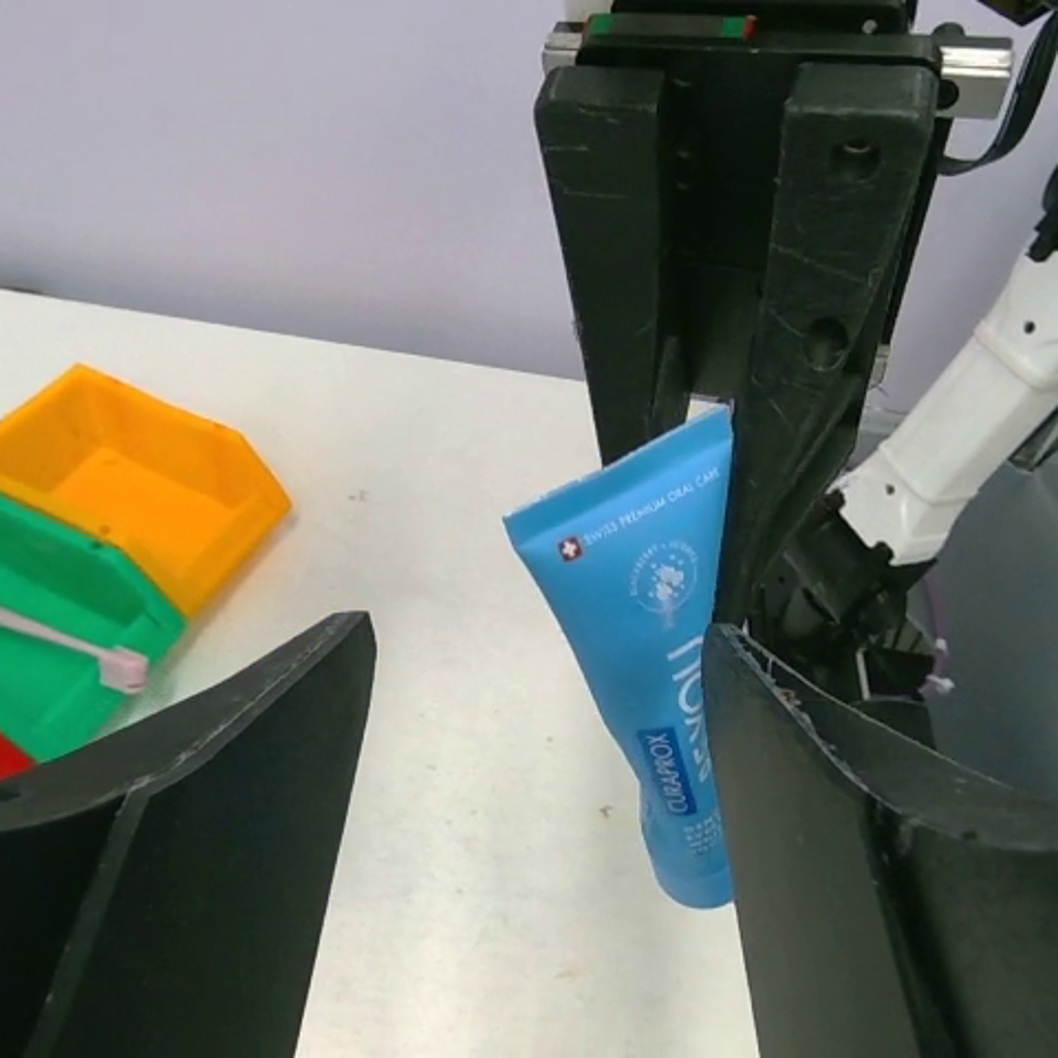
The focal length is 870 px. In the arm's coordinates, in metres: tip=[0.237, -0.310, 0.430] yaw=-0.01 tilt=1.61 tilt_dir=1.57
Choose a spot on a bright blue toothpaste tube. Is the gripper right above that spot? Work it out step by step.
Bright blue toothpaste tube: at (618, 549)
Going straight down, the gripper lands: below the image
Gap right in the image ≈ 0.013 m
Gap up in the image ≈ 0.013 m
Image right, in the arm's axes = (cos(yaw), sin(yaw)) = (cos(-0.01), sin(-0.01)) = (1.000, -0.010)
Image up, in the arm's axes = (-sin(yaw), cos(yaw)) = (0.010, 1.000)
Move = gap right × image right + gap up × image up = 0.013 × (1.000, -0.010) + 0.013 × (0.010, 1.000) = (0.013, 0.013) m
New position = tip + move = (0.237, -0.310) + (0.013, 0.013) = (0.250, -0.297) m
Length of the move = √(0.013² + 0.013²) = 0.018 m
Lined up (within 0.02 m)? 0.018 < 0.02, so yes
